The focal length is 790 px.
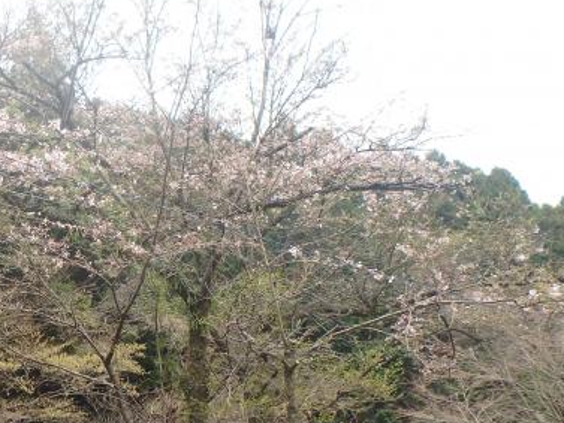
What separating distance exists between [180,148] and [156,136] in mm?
327

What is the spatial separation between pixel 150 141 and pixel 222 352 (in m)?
2.31

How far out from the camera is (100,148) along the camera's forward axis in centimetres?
847

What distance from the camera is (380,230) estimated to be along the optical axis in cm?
884

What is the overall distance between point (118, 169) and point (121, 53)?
1276 millimetres

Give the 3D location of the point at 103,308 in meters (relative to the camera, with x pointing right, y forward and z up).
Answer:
(-2.13, 9.19, -1.15)

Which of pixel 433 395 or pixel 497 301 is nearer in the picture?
pixel 497 301

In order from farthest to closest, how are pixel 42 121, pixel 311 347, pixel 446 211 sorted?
1. pixel 446 211
2. pixel 42 121
3. pixel 311 347

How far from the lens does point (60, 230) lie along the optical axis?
29.5 feet

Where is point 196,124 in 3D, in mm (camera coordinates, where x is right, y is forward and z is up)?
(-843, 7744, 842)

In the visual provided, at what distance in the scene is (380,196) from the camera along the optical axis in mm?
9147

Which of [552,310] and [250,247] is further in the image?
[552,310]

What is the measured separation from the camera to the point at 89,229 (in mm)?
7774

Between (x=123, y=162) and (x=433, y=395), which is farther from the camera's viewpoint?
(x=433, y=395)

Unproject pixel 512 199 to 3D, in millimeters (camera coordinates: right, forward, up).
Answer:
(4990, 18443, 215)

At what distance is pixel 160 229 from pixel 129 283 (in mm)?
1328

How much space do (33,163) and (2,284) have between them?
1667 mm

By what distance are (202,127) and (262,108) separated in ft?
2.00

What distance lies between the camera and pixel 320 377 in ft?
29.3

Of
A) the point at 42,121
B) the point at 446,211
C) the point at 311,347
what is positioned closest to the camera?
the point at 311,347

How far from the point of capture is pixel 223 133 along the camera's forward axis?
8.27 meters

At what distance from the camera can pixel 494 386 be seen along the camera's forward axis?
14.1 metres

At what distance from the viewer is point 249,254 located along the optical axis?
826 cm
